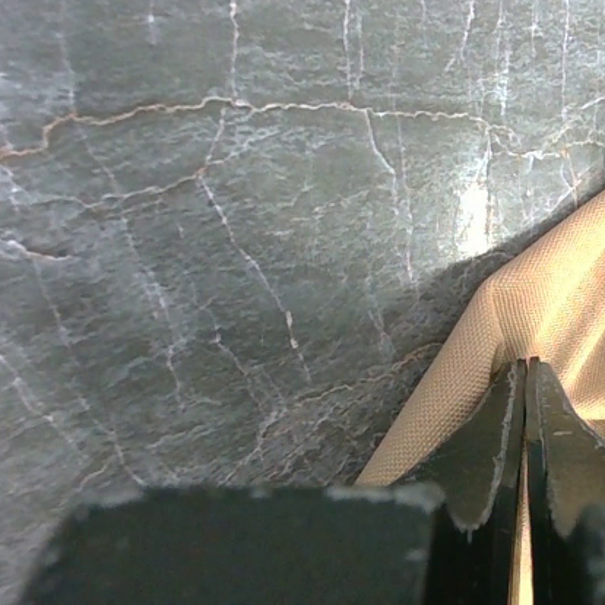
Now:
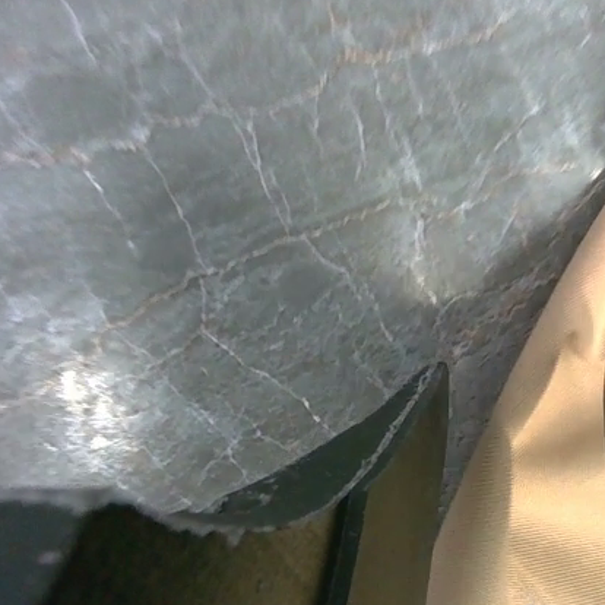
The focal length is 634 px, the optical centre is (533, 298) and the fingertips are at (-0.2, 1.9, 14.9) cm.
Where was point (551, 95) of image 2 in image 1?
out of view
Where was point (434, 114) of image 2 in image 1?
[544, 39]
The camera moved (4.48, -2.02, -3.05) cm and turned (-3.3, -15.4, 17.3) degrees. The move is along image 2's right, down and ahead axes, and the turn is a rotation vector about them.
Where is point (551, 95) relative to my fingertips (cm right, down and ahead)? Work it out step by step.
In image 1: out of view, so can't triangulate
Depth by eye ≈ 17.4 cm
Right of the camera = (x - centre x) × depth / focal length = (551 - 533) × 17.4 / 634 = 0.5 cm
Down from the camera = (y - centre y) × depth / focal length = (95 - 298) × 17.4 / 634 = -5.6 cm
Offset = (right, down, depth) - fingertips = (0.5, -5.6, 17.4) - (-0.2, 1.9, 14.9) = (0.7, -7.5, 2.5) cm
Between the fingers? no
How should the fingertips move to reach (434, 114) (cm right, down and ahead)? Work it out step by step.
In image 1: (544, 39)
Lens distortion: small
With the camera's turn undone = (544, 39) rotated by (3.3, 15.4, -17.3) degrees = (630, -29)
Shift in x = 630 - 434 = 196 px
Pixels from centre = 630 - 533 = 97 px
Depth = (focal length × move right - pixels from centre × move ahead) / shift = (634 × 4.48 - 97 × (-3.05)) / 196 = (2840.32 - (-295.85)) / 196 = 3136.17 / 196 = 16.0 cm
Right of the camera = (x - centre x) × depth / focal length = (434 - 533) × 16.0 / 634 = -2.5 cm
Down from the camera = (y - centre y) × depth / focal length = (114 - 298) × 16.0 / 634 = -4.6 cm
Offset = (right, down, depth) - fingertips = (-2.5, -4.6, 16.0) - (-0.2, 1.9, 14.9) = (-2.3, -6.5, 1.1) cm
Between the fingers? no
